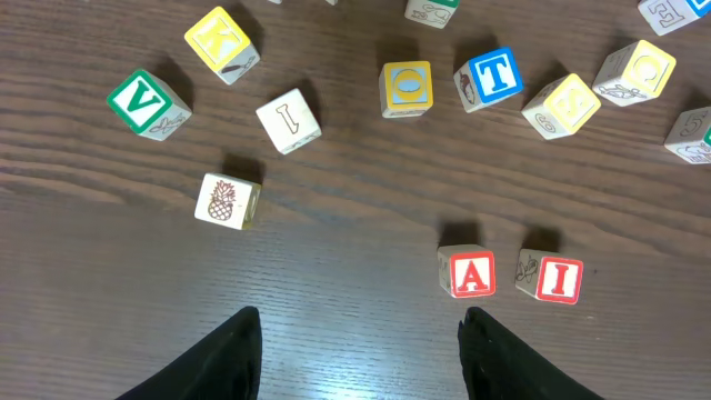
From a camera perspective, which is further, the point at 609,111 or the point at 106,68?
the point at 609,111

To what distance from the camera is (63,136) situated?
246 mm

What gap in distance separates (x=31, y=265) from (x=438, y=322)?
0.953ft

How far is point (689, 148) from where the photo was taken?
10.16 inches

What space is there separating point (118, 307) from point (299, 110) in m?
0.19

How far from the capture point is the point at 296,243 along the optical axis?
0.26m

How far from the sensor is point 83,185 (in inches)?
9.76

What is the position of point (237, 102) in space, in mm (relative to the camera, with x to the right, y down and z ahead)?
(-85, -68, 252)

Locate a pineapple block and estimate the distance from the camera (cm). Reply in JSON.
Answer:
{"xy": [224, 200], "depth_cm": 22.5}

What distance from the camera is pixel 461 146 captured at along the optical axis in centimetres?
26.3

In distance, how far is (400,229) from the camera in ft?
0.86

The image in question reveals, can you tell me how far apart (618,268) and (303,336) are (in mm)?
244

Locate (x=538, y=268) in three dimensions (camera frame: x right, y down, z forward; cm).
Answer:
(12.1, 4.6, 24.1)

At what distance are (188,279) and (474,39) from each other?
268 mm

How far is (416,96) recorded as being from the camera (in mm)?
229

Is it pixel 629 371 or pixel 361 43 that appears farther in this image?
pixel 629 371

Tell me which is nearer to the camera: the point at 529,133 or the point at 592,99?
the point at 592,99

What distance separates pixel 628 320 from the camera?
10.88 inches
